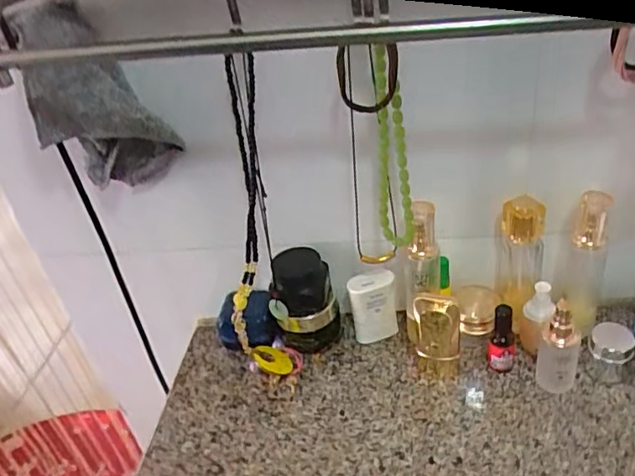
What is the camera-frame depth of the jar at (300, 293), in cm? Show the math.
Opposite edges: (288, 248), (317, 353)
Physical size across the view ~ 13.3 cm
Size in pixels = sqrt((317 - 288)**2 + (353 - 248)**2) = 109 px
Focal length ~ 560 px
Distance = focal length * physical size / size in pixels = 560 * 13.3 / 109 = 68.3 cm
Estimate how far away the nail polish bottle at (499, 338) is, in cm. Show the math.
Opposite edges: (501, 303), (501, 372)
Physical size across the view ~ 7.9 cm
Size in pixels = 372 - 303 = 69 px
Distance = focal length * physical size / size in pixels = 560 * 7.9 / 69 = 64.1 cm
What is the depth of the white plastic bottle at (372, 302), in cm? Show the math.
Opposite edges: (367, 271), (380, 341)
Physical size across the view ~ 8.7 cm
Size in pixels = sqrt((380 - 367)**2 + (341 - 271)**2) = 71 px
Distance = focal length * physical size / size in pixels = 560 * 8.7 / 71 = 68.6 cm
